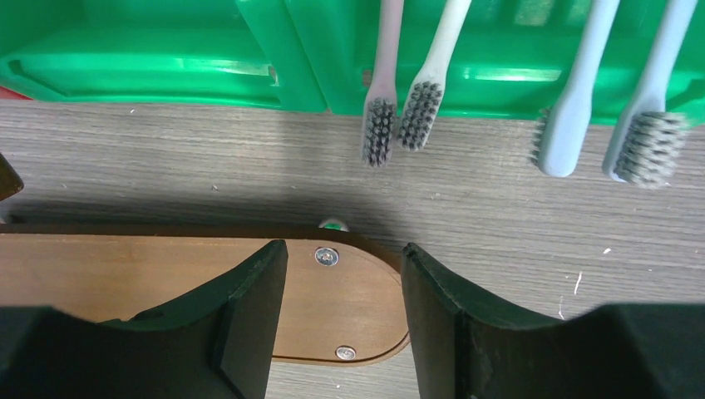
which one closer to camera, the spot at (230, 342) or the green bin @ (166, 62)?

the spot at (230, 342)

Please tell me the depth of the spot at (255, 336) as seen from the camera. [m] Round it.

around 0.10 meters

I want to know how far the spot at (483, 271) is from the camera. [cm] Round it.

around 20 centimeters

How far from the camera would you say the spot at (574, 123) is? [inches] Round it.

around 4 inches

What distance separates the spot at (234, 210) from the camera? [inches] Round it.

around 8 inches

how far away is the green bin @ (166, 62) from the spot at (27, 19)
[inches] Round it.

around 2 inches

